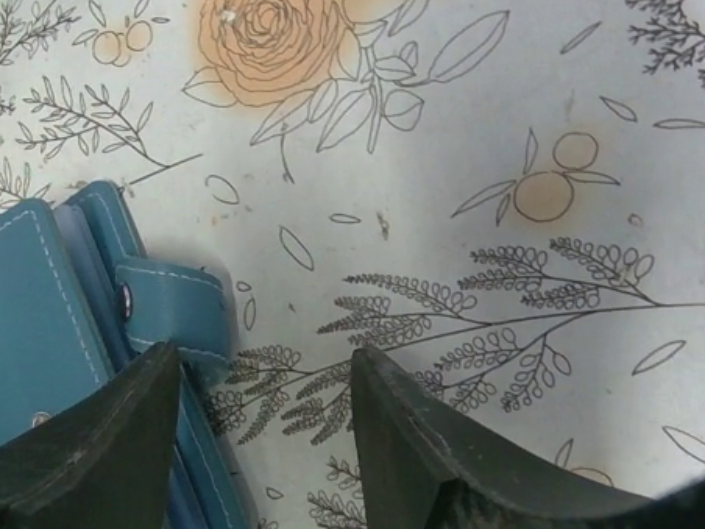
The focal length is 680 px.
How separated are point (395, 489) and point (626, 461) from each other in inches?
2.41

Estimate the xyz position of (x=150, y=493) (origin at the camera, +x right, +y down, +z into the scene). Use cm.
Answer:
(-3.4, 3.9, 10.9)

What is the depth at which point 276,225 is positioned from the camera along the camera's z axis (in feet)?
0.531

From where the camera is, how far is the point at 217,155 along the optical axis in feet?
0.549

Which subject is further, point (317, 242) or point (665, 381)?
point (317, 242)

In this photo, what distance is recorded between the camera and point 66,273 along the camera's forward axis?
150 millimetres

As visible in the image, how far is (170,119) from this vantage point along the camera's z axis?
0.171 meters

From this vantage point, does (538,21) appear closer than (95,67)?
Yes

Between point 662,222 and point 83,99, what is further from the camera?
point 83,99

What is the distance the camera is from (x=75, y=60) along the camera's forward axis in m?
0.181

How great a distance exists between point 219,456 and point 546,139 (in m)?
0.102

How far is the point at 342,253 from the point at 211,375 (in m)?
0.043

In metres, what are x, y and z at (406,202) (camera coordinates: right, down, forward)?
(0.011, -0.014, 0.154)

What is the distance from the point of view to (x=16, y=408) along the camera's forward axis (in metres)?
0.155

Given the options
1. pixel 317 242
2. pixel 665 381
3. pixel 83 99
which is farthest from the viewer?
pixel 83 99

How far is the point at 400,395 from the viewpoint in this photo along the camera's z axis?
112mm

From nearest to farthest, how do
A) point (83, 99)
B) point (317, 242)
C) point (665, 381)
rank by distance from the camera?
point (665, 381) < point (317, 242) < point (83, 99)

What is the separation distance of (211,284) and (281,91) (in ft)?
0.163

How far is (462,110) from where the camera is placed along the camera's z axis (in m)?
0.152

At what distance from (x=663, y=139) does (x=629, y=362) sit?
4.4cm

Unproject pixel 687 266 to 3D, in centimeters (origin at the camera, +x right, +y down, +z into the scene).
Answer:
(6.4, 0.0, 13.9)

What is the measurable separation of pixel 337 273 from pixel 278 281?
1.5 centimetres

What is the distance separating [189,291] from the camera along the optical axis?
15.1cm
